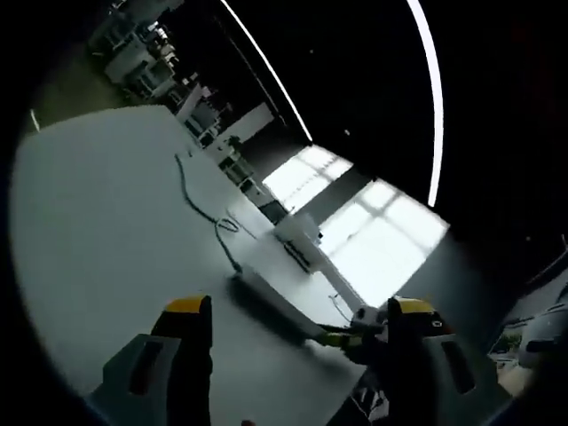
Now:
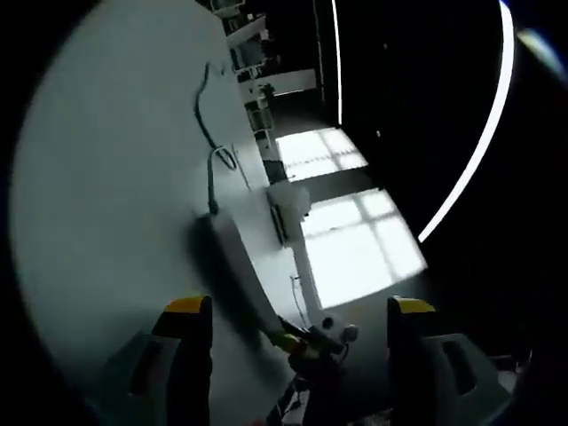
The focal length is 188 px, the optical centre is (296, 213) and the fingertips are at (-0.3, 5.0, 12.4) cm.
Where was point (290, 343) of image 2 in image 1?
[335, 339]
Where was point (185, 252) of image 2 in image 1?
[233, 303]
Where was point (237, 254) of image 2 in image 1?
[271, 294]
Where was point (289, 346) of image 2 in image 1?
[336, 341]
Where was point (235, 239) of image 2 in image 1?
[264, 285]
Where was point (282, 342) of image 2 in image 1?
[329, 340]
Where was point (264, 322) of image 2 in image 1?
[309, 331]
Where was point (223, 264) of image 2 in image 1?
[263, 303]
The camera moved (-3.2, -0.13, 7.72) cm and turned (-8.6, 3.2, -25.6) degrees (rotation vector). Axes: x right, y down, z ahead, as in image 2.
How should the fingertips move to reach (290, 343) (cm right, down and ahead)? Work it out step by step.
In image 1: (335, 339)
Lens distortion: too large to triangulate
Depth by eye ≈ 23.6 cm
Right of the camera ≈ -0.9 cm
Down from the camera ≈ 20.0 cm
From the fingertips = (right, down, depth) − fingertips = (-0.9, 20.0, 23.6) − (-0.3, 5.0, 12.4) = (-0.6, 15.0, 11.2) cm
If I closed now, would that point be between the fingertips? no
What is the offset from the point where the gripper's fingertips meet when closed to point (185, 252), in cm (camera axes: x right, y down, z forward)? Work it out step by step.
In image 1: (233, 303)
Lens distortion: too large to triangulate
Depth by eye ≈ 15.5 cm
Right of the camera ≈ -10.8 cm
Down from the camera ≈ 3.8 cm
From the fingertips = (right, down, depth) − fingertips = (-10.8, 3.8, 15.5) − (-0.3, 5.0, 12.4) = (-10.5, -1.2, 3.1) cm
If I closed now, would that point be between the fingertips? no
